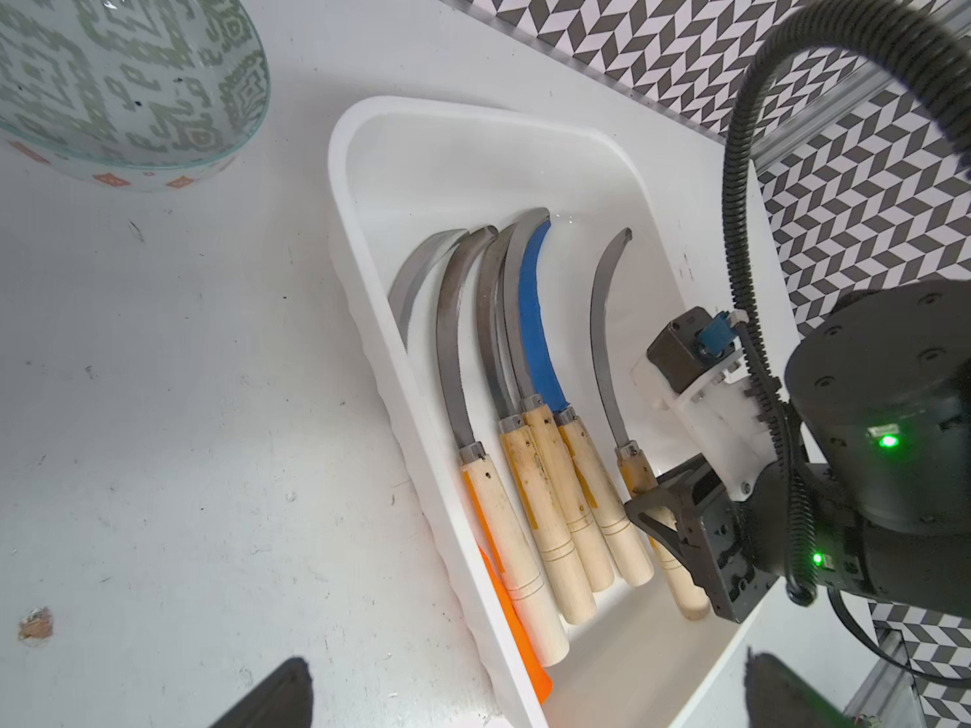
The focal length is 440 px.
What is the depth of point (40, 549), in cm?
17.3
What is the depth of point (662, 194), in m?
0.527
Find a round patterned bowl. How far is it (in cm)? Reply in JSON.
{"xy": [102, 82], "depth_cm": 20.1}
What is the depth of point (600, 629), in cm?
32.4
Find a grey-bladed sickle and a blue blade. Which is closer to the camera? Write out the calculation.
Grey-bladed sickle: pixel (600, 340), depth ≈ 38.6 cm
Blue blade: pixel (536, 318), depth ≈ 34.1 cm
Depths: 34.1 < 38.6
Closer to the camera: blue blade
